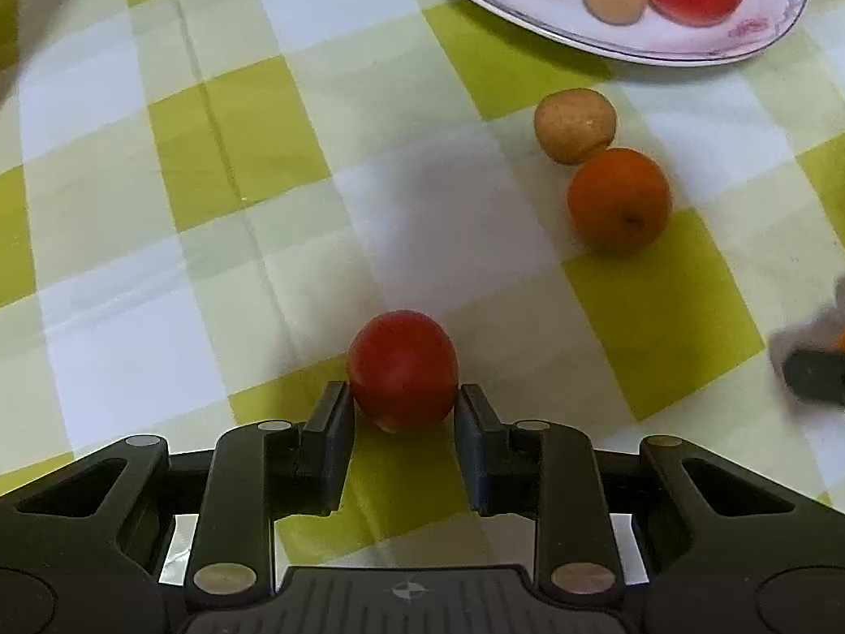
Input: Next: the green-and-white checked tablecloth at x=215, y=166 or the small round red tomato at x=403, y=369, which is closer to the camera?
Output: the small round red tomato
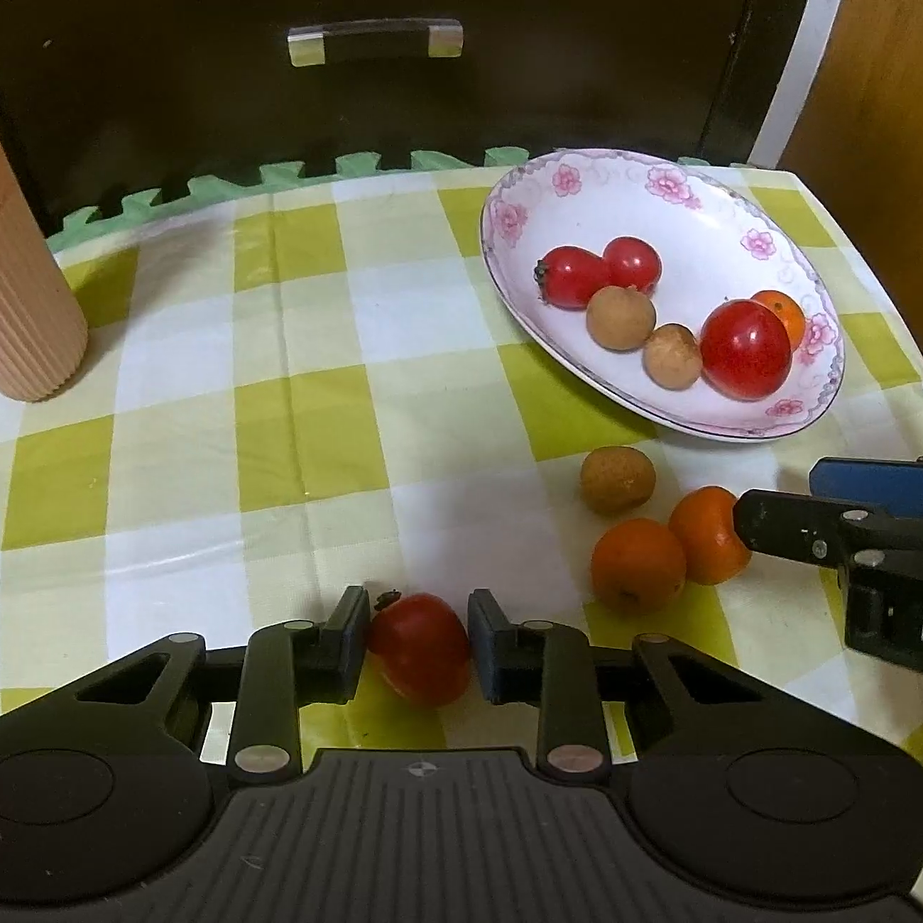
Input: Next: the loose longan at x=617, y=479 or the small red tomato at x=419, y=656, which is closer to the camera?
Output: the small red tomato
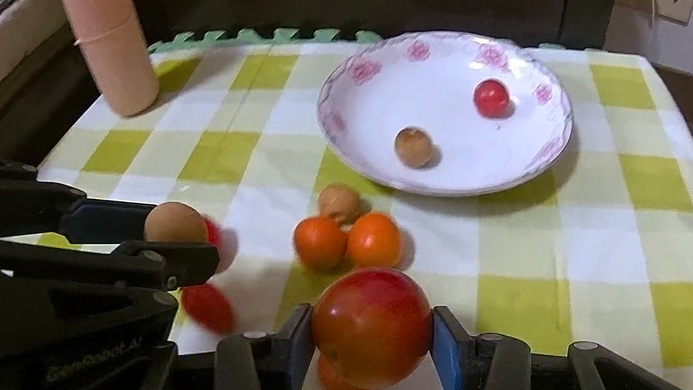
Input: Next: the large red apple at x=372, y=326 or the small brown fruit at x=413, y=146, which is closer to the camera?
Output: the large red apple
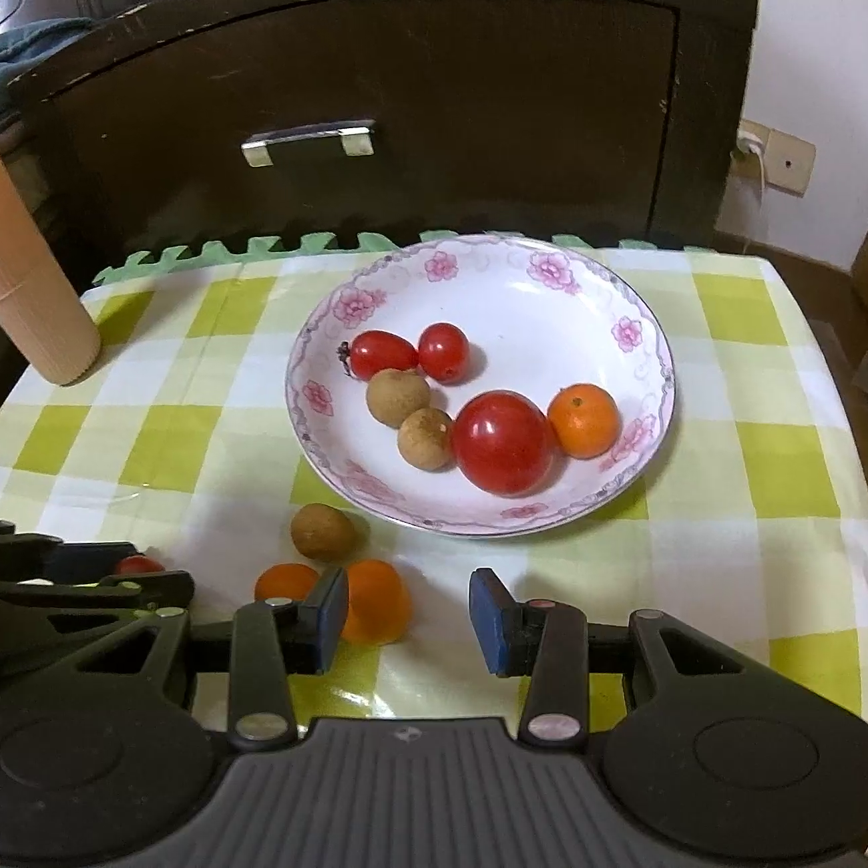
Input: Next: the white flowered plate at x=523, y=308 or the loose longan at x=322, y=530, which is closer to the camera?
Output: the loose longan
